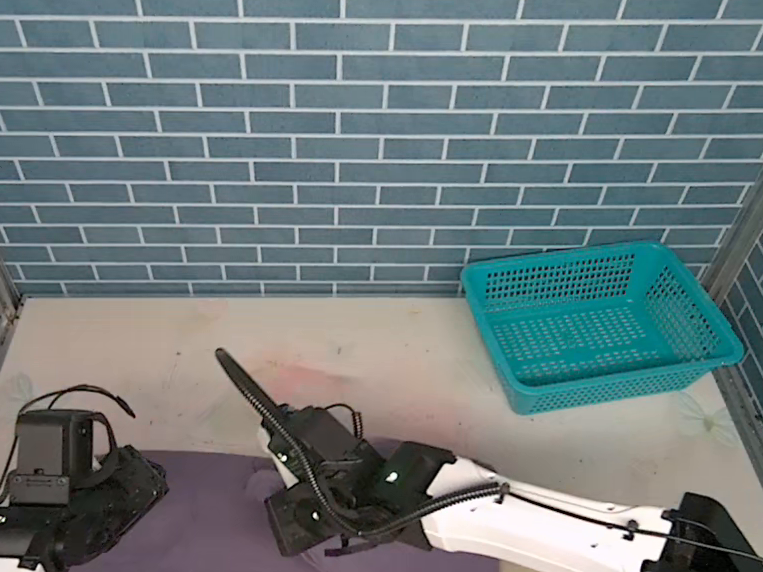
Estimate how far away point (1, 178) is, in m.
1.092
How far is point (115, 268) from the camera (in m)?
1.230
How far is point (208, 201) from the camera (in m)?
1.121
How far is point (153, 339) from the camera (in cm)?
118.0
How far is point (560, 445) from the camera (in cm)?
108.7
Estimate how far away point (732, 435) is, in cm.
106.9
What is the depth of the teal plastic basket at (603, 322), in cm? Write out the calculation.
Endpoints: (491, 340), (715, 303)
True size ~ 33.2 cm
Apparent size = sqrt((715 - 491)**2 + (340 - 303)**2) = 227 px
Focal length ~ 740 px
Depth = focal length * true size / apparent size = 740 * 33.2 / 227 = 108.2 cm
